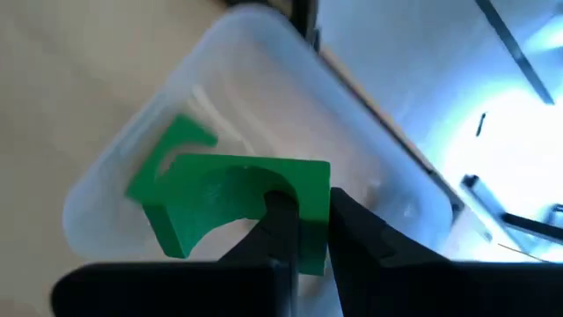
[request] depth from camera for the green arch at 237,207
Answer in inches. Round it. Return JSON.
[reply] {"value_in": 5}
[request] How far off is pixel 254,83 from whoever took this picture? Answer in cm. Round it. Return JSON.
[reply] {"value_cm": 22}
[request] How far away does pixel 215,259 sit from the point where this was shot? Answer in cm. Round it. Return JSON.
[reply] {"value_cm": 23}
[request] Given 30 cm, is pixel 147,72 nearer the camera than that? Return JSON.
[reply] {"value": true}
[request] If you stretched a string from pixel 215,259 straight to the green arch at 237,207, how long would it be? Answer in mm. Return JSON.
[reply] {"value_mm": 133}
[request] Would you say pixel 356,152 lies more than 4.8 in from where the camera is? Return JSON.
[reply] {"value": true}
